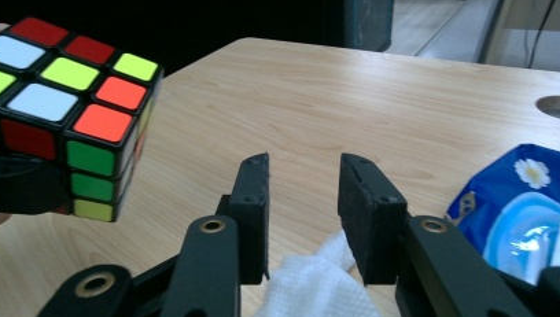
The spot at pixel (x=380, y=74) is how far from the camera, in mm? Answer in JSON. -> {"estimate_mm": 426}
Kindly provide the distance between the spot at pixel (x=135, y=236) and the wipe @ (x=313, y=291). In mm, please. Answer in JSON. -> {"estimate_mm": 166}
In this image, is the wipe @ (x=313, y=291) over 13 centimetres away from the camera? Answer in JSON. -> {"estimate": true}
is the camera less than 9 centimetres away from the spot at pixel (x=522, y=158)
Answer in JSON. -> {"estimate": false}
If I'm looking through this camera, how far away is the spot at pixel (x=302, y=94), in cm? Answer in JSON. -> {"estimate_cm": 41.6}
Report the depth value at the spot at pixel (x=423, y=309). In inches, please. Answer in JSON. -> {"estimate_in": 2.6}
